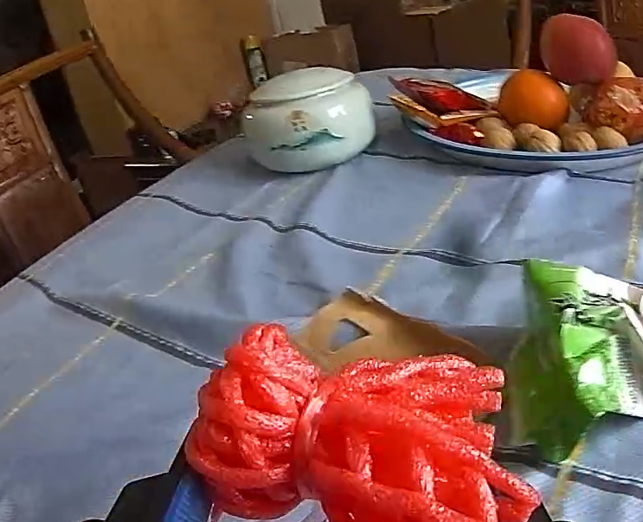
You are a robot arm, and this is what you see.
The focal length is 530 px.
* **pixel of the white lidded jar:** [307, 123]
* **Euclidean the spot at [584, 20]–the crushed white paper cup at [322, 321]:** Not in frame
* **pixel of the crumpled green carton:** [580, 370]
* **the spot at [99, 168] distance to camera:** 82.9 in
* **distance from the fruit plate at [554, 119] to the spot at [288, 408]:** 18.1 in
